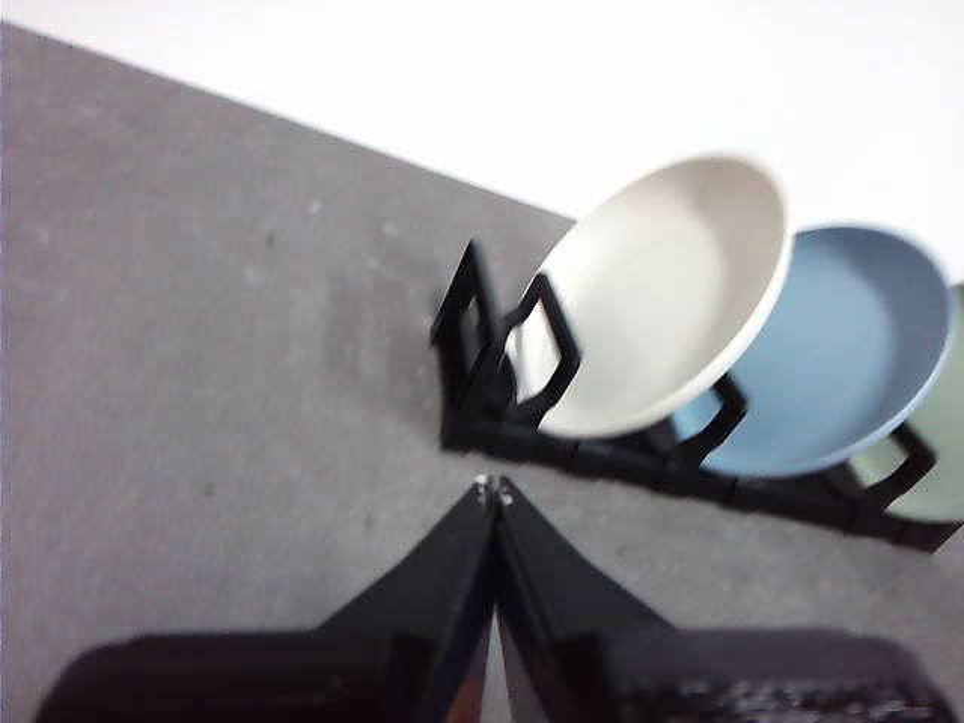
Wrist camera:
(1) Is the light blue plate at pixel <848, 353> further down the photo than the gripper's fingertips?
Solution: nope
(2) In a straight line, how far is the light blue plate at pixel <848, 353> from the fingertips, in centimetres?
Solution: 39.5 cm
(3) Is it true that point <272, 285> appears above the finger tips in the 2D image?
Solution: yep
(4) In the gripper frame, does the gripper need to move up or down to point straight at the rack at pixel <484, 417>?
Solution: down
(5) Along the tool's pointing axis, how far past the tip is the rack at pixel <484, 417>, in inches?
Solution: 9.8 in
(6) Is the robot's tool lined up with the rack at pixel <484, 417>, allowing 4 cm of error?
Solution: nope
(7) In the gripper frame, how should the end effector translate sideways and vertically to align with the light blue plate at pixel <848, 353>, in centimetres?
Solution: 23.3 cm to the right, then 8.0 cm down
